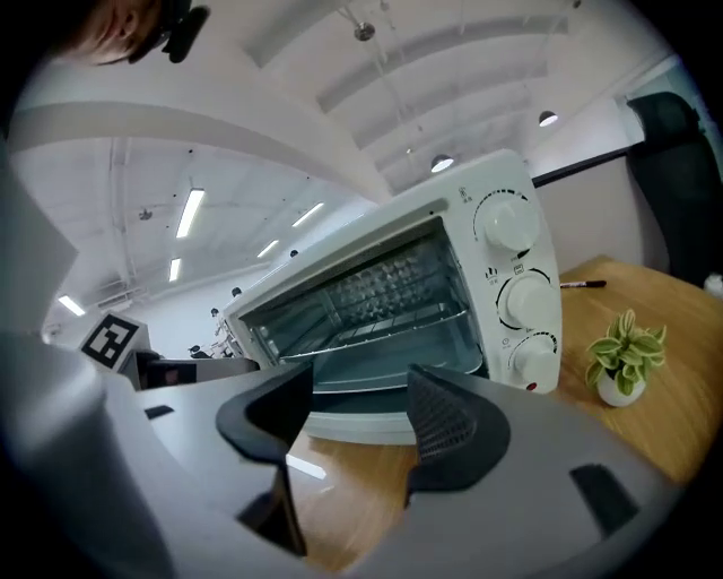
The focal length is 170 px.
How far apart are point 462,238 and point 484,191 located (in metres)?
0.038

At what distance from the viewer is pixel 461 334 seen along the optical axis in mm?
208

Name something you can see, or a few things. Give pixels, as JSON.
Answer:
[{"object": "wire rack", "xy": [377, 323]}, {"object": "baking tray", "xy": [380, 355]}]

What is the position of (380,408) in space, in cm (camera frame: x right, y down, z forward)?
(2.8, 18.5, 21.3)

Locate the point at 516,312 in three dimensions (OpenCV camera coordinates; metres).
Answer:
(0.122, 0.025, 0.105)

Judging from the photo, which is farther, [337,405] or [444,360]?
[337,405]

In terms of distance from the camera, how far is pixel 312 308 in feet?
1.341

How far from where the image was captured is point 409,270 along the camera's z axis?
37.4cm

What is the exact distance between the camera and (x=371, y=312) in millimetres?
432

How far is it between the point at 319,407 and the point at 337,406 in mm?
40

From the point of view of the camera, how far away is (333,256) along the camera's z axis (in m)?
0.151

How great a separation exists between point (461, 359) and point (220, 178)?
3.974 meters

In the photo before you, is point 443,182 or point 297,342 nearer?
point 443,182

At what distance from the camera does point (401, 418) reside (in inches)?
7.24

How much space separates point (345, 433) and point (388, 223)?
0.274m

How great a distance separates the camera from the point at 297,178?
11.634 feet

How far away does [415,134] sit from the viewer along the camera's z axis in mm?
3227
